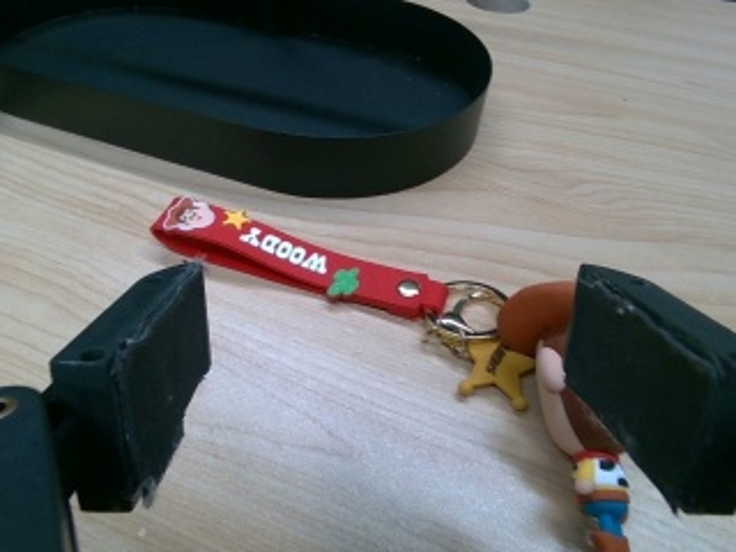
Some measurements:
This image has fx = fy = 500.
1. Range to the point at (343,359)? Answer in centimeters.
15.9 cm.
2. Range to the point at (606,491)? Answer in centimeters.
12.1 cm.
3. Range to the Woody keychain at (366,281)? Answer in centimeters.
17.5 cm.
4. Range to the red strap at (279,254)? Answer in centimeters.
17.9 cm.
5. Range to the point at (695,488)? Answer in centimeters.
7.1 cm.
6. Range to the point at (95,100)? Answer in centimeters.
21.7 cm.
